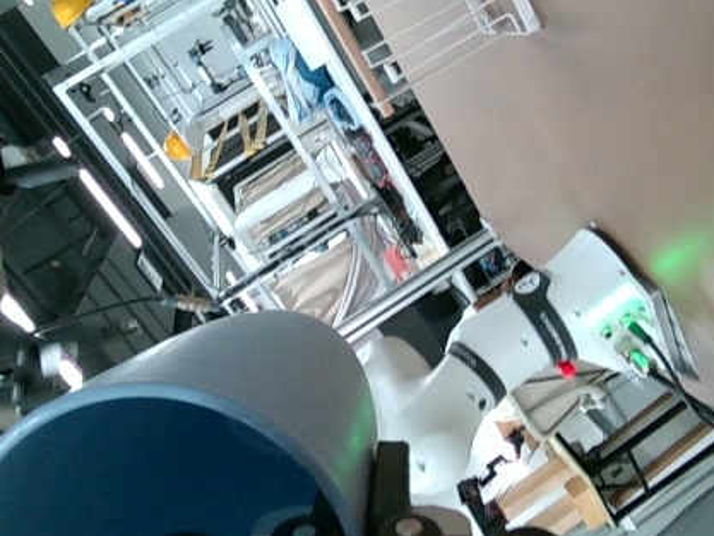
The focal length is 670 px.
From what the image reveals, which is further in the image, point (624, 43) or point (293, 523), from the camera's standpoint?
point (624, 43)

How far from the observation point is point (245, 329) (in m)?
0.163

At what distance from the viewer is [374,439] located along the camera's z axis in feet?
0.542

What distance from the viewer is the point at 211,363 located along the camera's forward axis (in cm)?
13.8

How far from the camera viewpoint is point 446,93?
1237 millimetres

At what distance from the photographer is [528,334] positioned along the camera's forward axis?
0.875m

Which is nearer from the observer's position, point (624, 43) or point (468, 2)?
point (624, 43)

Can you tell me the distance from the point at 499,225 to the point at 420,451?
2.664ft

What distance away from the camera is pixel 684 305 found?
76.8 centimetres

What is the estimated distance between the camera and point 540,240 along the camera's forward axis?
4.071 ft

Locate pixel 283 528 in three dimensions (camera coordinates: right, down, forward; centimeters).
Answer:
(-1.3, 4.7, 12.4)

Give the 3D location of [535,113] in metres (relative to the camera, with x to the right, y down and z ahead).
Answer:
(0.235, -0.203, 0.849)

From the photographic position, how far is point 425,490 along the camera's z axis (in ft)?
2.593

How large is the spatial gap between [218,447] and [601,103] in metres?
0.582

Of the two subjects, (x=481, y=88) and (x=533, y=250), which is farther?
(x=533, y=250)

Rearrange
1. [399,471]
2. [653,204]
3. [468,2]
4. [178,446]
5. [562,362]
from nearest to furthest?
[399,471] → [178,446] → [653,204] → [468,2] → [562,362]

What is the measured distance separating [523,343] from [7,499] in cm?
78.7

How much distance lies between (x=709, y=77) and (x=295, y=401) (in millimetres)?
462

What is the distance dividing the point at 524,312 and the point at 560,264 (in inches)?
3.43

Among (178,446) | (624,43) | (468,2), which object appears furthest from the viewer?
(468,2)

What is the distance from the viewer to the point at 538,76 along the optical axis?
30.30 inches

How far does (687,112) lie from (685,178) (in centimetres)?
8.8

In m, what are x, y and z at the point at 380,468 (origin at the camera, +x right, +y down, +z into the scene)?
(0.006, 0.043, 0.146)
